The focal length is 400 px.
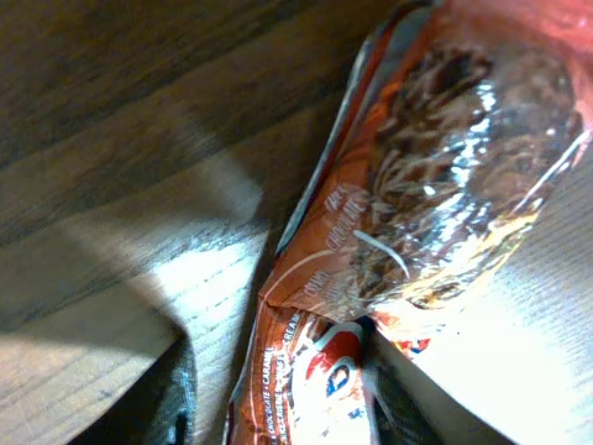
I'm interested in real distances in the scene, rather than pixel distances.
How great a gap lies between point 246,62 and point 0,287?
6.1 centimetres

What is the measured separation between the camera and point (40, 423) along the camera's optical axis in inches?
3.81

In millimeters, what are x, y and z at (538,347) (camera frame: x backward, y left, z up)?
(-153, -88, -46)

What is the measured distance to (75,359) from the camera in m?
0.087

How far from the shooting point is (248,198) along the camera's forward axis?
0.250 ft

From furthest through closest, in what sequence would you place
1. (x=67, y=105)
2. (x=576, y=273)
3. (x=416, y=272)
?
(x=576, y=273) → (x=416, y=272) → (x=67, y=105)

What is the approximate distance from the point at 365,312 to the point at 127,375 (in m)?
0.060

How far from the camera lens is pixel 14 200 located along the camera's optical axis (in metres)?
0.062

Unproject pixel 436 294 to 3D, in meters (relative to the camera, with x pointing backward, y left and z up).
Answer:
(-0.084, -0.028, -0.015)

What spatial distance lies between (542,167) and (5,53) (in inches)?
3.25

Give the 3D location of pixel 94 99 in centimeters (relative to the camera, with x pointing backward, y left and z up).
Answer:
(-5.7, 3.0, 1.8)

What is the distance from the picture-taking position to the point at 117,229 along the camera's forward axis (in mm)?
71

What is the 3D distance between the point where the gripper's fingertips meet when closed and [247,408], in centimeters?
1.1

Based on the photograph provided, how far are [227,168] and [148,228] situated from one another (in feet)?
0.062

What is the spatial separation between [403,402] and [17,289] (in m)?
0.073

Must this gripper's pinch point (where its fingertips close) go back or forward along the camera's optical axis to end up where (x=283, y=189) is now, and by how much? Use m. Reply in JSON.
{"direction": "back", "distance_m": 0.017}

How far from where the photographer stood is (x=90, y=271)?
75 mm

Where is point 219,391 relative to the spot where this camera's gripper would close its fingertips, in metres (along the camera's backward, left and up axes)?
(-0.016, 0.014, -0.013)

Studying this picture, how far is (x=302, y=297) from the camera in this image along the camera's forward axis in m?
0.081

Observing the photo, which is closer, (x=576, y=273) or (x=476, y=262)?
(x=476, y=262)

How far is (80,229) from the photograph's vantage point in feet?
0.227

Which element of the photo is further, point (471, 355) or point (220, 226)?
point (471, 355)

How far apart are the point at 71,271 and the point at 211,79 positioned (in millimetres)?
46

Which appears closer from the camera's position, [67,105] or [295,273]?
[67,105]

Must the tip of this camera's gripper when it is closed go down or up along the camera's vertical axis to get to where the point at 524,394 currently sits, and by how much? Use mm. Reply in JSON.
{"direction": "down", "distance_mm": 39}

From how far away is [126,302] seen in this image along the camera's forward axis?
8.2cm

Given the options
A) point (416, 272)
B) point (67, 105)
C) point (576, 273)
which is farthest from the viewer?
point (576, 273)
